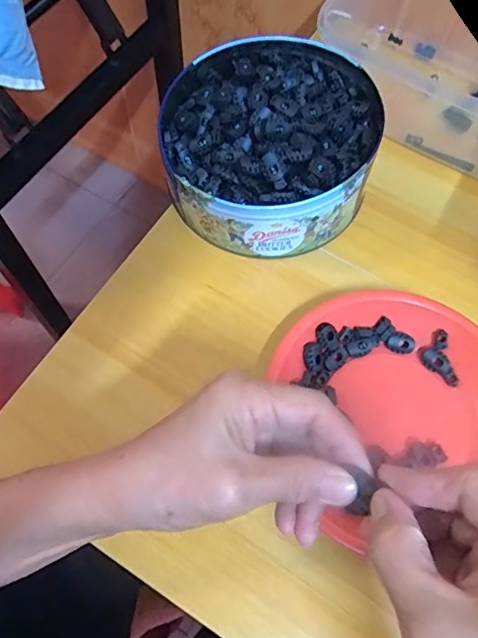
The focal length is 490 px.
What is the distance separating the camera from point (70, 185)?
3.728 feet

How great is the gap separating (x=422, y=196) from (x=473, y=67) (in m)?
0.19

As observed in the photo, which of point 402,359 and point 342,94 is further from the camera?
point 342,94

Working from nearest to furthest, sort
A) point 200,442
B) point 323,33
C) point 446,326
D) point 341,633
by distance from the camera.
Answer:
point 200,442, point 341,633, point 446,326, point 323,33

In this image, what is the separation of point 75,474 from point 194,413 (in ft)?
0.22

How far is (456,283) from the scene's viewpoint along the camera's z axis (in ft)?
1.44

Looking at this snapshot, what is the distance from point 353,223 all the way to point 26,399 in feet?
1.05

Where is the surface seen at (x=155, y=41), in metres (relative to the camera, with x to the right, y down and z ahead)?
(-0.106, -0.356, 0.632)

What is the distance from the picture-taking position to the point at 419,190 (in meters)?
0.47

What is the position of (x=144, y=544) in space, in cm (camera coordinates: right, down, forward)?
(-6.6, 15.7, 34.2)

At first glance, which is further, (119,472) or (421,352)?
(421,352)

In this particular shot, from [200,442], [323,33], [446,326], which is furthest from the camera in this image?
[323,33]

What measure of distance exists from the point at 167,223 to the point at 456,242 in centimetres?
26.6

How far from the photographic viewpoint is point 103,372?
0.40 meters

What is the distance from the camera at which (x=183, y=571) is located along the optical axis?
342 mm

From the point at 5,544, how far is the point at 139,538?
0.372ft

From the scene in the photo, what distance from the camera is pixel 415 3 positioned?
0.53m

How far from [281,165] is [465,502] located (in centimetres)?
26.7

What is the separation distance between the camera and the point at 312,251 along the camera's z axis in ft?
1.45

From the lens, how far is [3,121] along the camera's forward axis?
1.942 feet

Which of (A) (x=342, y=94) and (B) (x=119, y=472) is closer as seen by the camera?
(B) (x=119, y=472)

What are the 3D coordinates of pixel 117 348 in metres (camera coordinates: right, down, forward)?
(-0.099, 0.024, 0.402)

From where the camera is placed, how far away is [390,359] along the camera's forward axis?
0.40 meters
